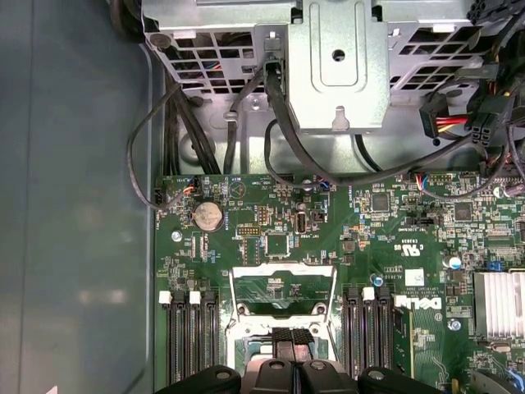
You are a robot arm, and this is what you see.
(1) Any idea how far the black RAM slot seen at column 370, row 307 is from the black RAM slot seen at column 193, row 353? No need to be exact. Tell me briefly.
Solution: Close to 127 mm.
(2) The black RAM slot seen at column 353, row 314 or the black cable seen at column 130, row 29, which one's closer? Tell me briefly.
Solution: The black cable is closest.
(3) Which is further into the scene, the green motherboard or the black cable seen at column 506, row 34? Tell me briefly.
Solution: The green motherboard is the more distant one.
